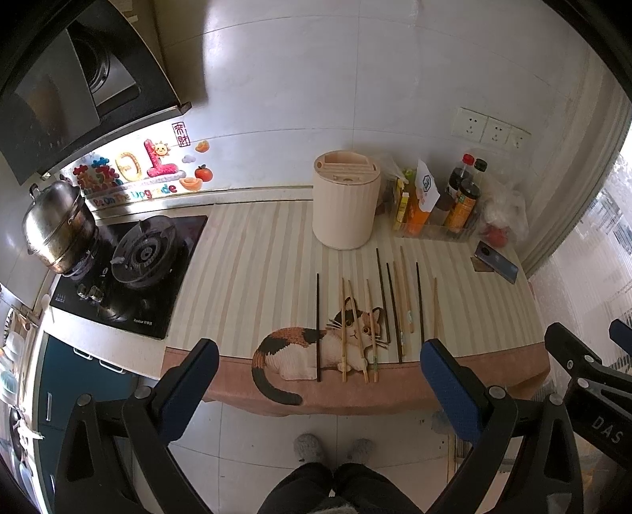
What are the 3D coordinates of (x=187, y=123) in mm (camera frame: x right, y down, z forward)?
(-340, -357, 506)

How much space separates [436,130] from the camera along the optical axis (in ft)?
1.684

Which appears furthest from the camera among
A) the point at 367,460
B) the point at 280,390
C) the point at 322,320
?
the point at 367,460

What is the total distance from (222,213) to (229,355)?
0.419m

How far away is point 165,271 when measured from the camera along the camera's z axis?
1.812ft

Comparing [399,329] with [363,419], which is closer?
[399,329]

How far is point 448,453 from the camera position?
946 mm

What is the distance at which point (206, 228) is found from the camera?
25.26 inches

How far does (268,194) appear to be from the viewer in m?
0.695

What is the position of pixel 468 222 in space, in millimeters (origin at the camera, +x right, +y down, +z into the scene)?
(442, -106, 606)

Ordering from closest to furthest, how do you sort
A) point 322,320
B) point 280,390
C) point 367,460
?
point 280,390
point 322,320
point 367,460

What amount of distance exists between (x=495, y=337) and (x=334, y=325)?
1.246 feet

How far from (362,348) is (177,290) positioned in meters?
0.450

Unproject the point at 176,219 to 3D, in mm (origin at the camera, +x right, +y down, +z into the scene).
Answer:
(-442, -125, 674)

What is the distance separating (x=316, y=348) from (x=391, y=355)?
0.147 meters

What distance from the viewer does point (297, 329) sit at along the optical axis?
1.510 feet

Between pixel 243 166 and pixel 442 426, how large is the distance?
1538 mm

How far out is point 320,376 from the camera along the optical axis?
0.416m

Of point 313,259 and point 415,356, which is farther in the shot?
point 313,259

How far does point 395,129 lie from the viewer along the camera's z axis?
530 mm

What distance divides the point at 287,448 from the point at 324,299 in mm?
1132

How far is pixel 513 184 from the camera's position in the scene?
60.6 centimetres

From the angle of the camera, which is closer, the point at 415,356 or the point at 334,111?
the point at 415,356
